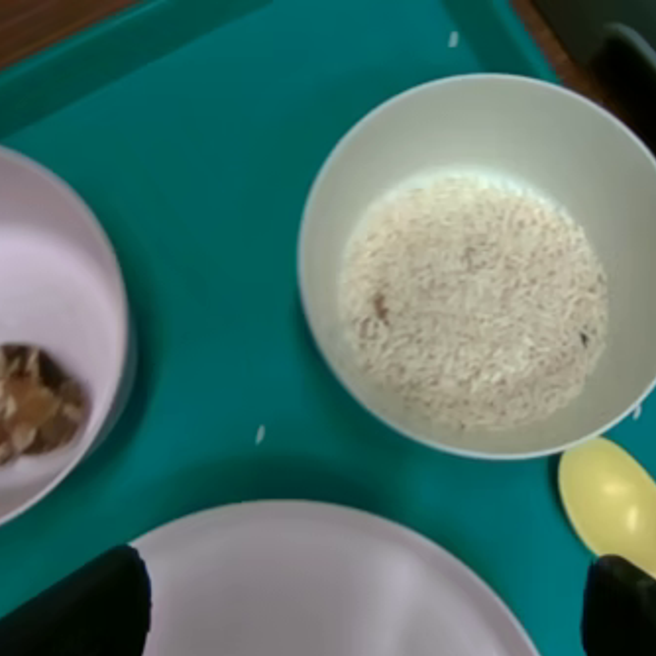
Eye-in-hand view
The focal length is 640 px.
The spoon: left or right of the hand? right
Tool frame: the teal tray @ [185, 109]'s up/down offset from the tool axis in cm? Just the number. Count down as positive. -5.0
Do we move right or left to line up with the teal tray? left
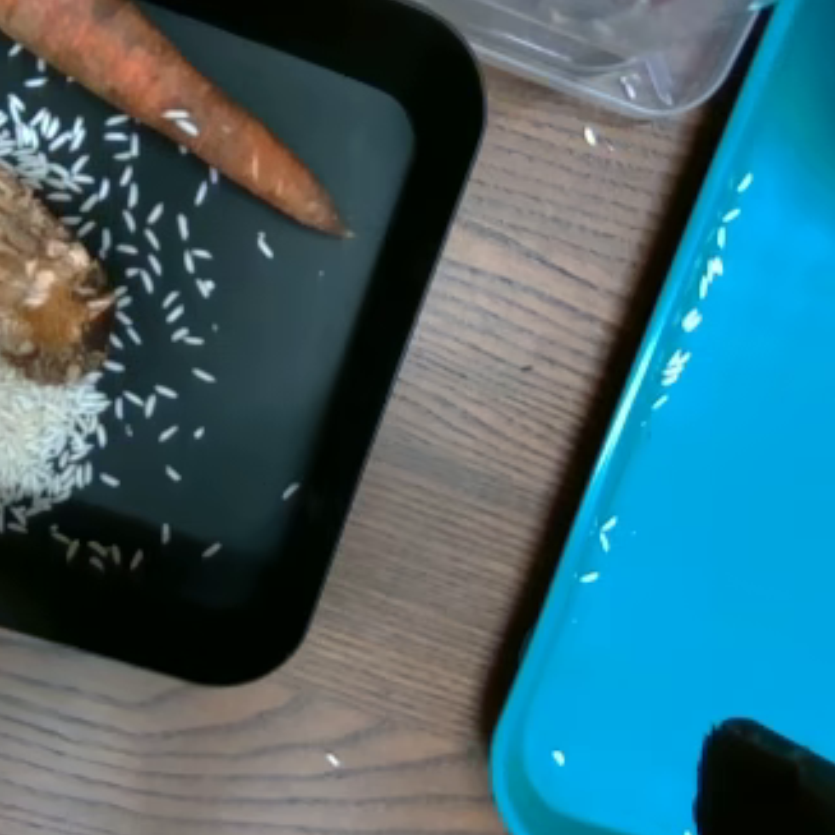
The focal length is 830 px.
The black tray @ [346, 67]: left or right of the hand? right
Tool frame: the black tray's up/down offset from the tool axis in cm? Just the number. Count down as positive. -6.8
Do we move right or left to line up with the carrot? left
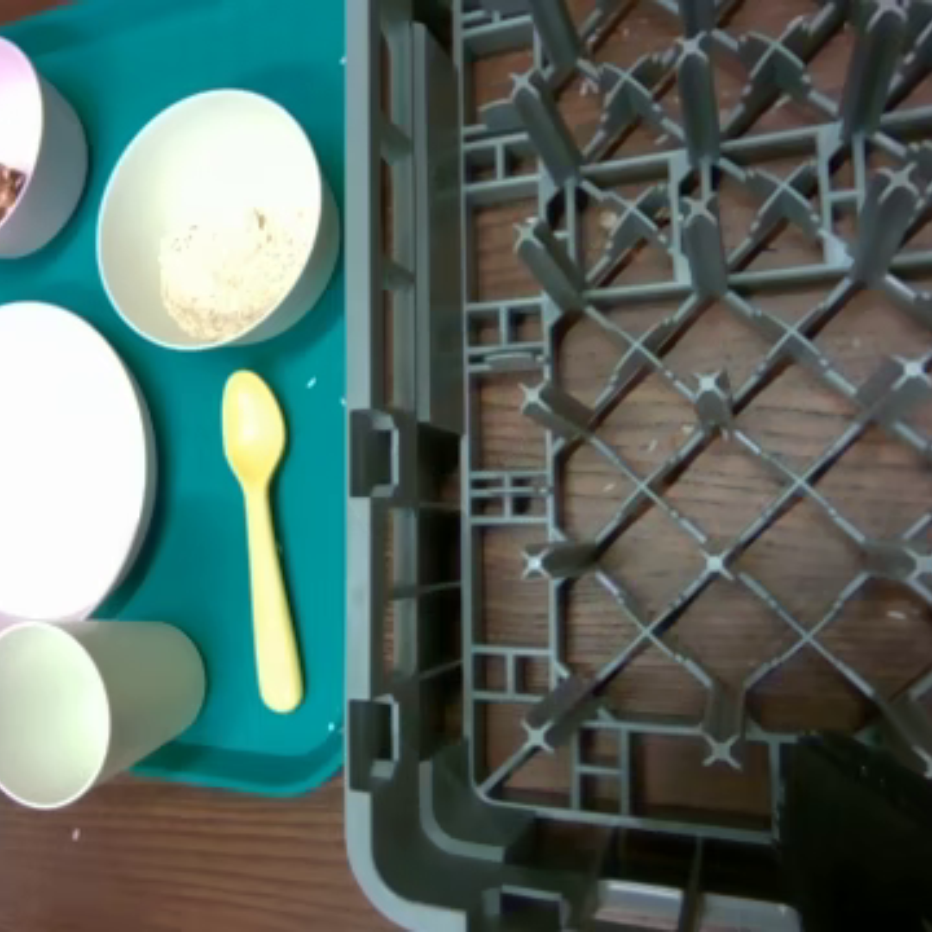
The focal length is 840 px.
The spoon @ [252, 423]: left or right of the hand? left
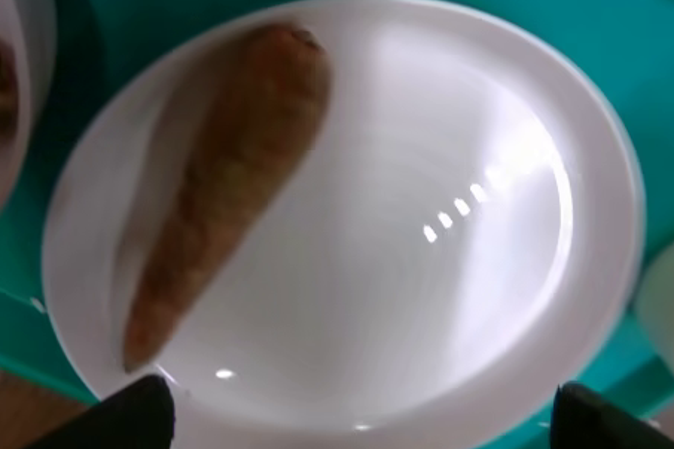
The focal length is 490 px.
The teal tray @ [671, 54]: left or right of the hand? right
